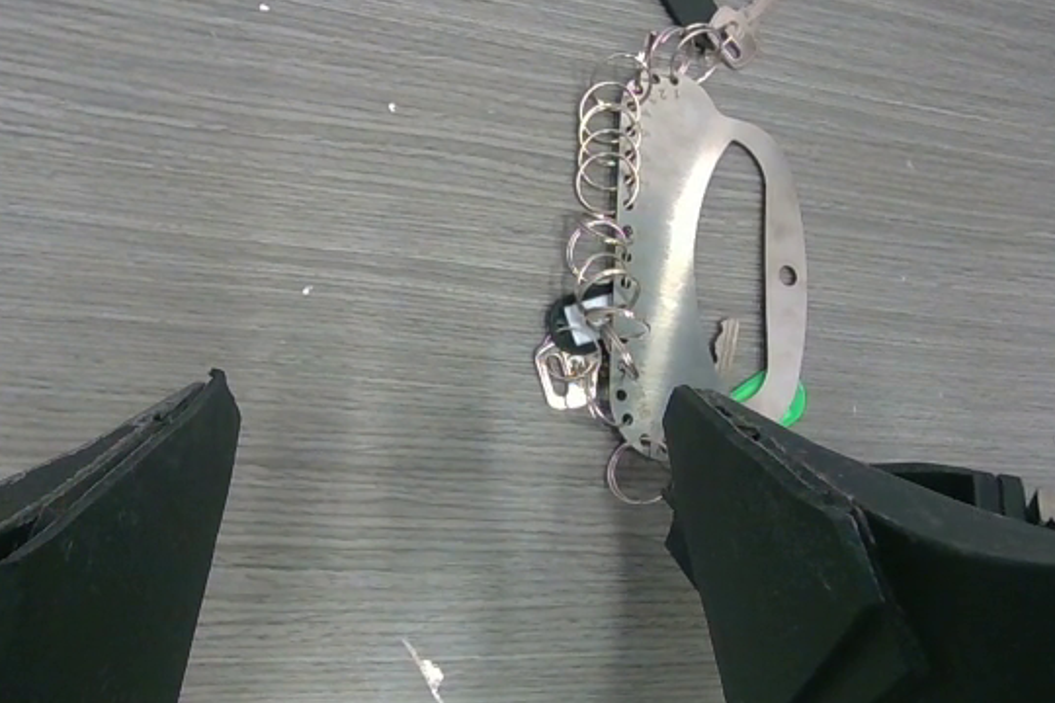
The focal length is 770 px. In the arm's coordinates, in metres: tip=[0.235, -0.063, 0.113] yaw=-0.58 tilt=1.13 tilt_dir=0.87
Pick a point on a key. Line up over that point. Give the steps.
Key: pixel (737, 24)
Spot straight below the gripper: (377, 442)
Gap right in the picture ~ 0.141 m
Gap up in the picture ~ 0.171 m
Picture right, in the arm's axes = (cos(yaw), sin(yaw)) = (cos(-0.58), sin(-0.58)) = (0.836, -0.548)
Picture up, in the arm's axes = (-sin(yaw), cos(yaw)) = (0.548, 0.836)
Move = gap right * picture right + gap up * picture up = 0.141 * (0.836, -0.548) + 0.171 * (0.548, 0.836) = (0.212, 0.066) m
New position = tip + move = (0.235, -0.063) + (0.212, 0.066) = (0.447, 0.003) m
Distance to move = sqrt(0.212**2 + 0.066**2) = 0.222 m
Lined up already (within 0.02 m)? 0.222 >= 0.02, so no
